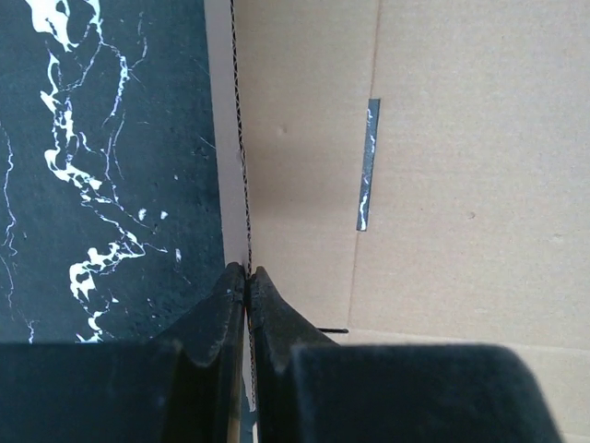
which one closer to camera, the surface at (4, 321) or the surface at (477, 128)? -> The surface at (477, 128)
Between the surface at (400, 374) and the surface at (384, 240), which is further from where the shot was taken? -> The surface at (384, 240)
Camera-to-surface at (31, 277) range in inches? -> 8.8 inches
